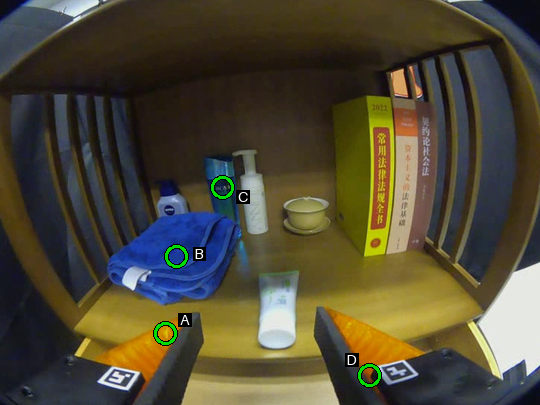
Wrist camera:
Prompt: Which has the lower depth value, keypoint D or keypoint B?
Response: keypoint D

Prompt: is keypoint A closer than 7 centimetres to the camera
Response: no

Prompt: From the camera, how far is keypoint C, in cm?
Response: 42.6 centimetres

